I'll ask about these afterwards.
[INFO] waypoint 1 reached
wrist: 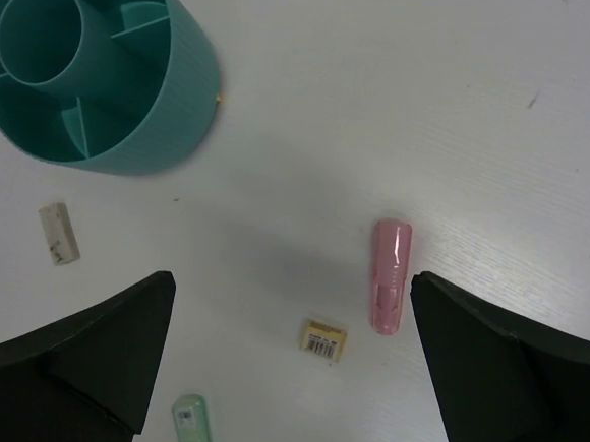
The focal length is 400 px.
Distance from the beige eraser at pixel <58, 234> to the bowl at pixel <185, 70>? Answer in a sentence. In the real scene, the bowl at pixel <185, 70> and the beige eraser at pixel <58, 234> are separated by 20.5 cm, point to point.
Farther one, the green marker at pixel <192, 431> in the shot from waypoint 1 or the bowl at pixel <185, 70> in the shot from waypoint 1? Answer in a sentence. From the camera's viewpoint, the farther of the green marker at pixel <192, 431> in the shot from waypoint 1 and the bowl at pixel <185, 70> in the shot from waypoint 1 is the green marker.
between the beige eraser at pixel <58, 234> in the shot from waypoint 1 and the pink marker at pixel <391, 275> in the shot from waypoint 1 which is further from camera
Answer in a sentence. Depth comparison of the beige eraser at pixel <58, 234> in the shot from waypoint 1 and the pink marker at pixel <391, 275> in the shot from waypoint 1: the farther is the beige eraser.
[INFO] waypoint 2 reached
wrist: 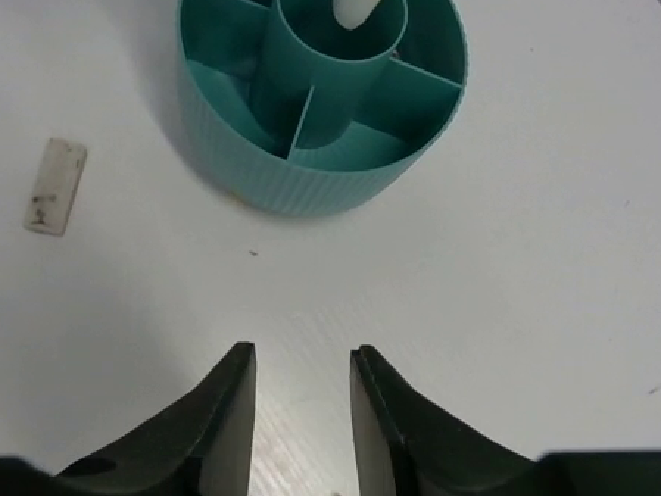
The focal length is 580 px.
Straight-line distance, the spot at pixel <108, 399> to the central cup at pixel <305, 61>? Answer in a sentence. The estimated distance from the central cup at pixel <305, 61> to the spot at pixel <108, 399> is 20.3 cm.
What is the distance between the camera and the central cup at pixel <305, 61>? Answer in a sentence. The central cup at pixel <305, 61> has a depth from the camera of 26.5 cm.
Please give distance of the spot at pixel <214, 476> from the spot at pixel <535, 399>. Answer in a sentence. Taking depth into account, the spot at pixel <214, 476> and the spot at pixel <535, 399> are 33.5 cm apart.
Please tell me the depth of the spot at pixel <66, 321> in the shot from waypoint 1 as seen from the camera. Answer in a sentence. The estimated depth of the spot at pixel <66, 321> in the shot from waypoint 1 from the camera is 9.7 cm.
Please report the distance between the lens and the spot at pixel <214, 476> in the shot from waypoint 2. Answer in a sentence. From the lens, the spot at pixel <214, 476> in the shot from waypoint 2 is about 7.8 cm away.
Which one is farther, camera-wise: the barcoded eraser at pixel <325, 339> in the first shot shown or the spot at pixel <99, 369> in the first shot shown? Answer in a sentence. As for the barcoded eraser at pixel <325, 339> in the first shot shown and the spot at pixel <99, 369> in the first shot shown, the farther away is the barcoded eraser at pixel <325, 339> in the first shot shown.
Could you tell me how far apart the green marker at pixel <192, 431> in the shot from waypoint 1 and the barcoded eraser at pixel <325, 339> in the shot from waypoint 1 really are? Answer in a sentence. The segment joining the green marker at pixel <192, 431> in the shot from waypoint 1 and the barcoded eraser at pixel <325, 339> in the shot from waypoint 1 has a length of 13.6 cm.
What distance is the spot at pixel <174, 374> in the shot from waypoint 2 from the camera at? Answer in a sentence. The distance between the camera and the spot at pixel <174, 374> in the shot from waypoint 2 comes out to 31.8 cm.
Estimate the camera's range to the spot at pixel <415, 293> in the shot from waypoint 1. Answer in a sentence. The spot at pixel <415, 293> in the shot from waypoint 1 has a depth from the camera of 14.8 cm.
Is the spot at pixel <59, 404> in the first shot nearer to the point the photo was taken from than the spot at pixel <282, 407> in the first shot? Yes
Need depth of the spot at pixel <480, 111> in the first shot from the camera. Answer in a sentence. The z-distance from the camera to the spot at pixel <480, 111> in the first shot is 29.1 cm.
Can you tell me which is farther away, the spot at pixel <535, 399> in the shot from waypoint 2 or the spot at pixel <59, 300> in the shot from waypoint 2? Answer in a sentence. Of the spot at pixel <535, 399> in the shot from waypoint 2 and the spot at pixel <59, 300> in the shot from waypoint 2, the more distant from the viewpoint is the spot at pixel <535, 399> in the shot from waypoint 2.
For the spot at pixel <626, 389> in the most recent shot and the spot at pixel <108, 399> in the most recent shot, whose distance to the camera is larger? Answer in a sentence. Checking the spot at pixel <626, 389> in the most recent shot against the spot at pixel <108, 399> in the most recent shot, the farther from the camera turns out to be the spot at pixel <626, 389> in the most recent shot.
